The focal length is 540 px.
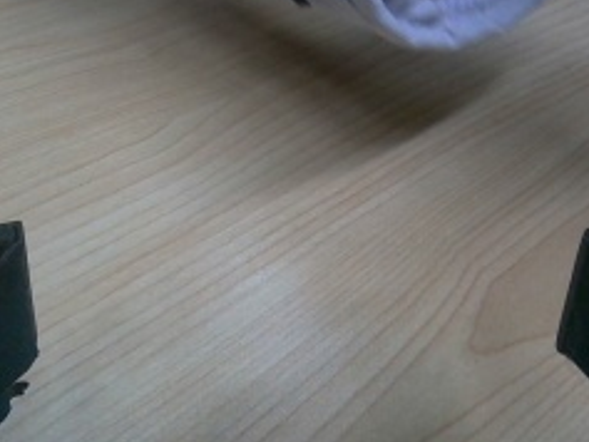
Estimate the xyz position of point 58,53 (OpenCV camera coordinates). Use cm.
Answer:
(-10.6, -7.5, 23.1)

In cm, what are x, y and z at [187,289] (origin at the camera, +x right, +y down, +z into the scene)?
(-3.0, 1.9, 14.7)

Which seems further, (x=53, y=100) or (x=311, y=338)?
(x=53, y=100)

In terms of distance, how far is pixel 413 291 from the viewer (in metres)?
0.152

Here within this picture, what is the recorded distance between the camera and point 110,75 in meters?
0.221

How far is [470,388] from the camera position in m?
0.133

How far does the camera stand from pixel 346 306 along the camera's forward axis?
14.7 centimetres

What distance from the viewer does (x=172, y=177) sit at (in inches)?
7.03

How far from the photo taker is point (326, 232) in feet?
0.544

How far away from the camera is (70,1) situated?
0.881 feet

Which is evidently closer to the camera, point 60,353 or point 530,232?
point 60,353

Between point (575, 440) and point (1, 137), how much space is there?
0.651 ft

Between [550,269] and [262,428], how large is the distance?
9.5 centimetres

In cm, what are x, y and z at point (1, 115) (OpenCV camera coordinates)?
(-11.3, -4.1, 19.7)

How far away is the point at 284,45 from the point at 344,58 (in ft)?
0.092

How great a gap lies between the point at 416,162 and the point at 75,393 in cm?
13.1

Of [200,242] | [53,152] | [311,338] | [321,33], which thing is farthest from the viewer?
[321,33]

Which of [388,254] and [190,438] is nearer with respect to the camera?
[190,438]

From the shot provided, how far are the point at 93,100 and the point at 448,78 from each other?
0.146m

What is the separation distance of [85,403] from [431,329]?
88 millimetres

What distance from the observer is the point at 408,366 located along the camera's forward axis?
13.6 centimetres

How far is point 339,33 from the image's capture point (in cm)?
25.5

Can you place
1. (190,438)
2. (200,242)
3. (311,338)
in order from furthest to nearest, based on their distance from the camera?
1. (200,242)
2. (311,338)
3. (190,438)
